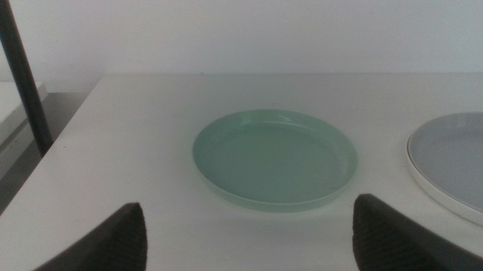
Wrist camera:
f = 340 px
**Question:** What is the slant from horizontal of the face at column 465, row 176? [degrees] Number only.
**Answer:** 0

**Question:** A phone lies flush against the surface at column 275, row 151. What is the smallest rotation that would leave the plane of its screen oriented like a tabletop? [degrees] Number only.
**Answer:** 0

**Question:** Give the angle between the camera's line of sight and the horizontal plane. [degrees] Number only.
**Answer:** 31

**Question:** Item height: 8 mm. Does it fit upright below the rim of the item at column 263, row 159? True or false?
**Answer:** true

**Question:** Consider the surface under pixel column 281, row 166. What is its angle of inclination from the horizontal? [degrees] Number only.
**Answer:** 0

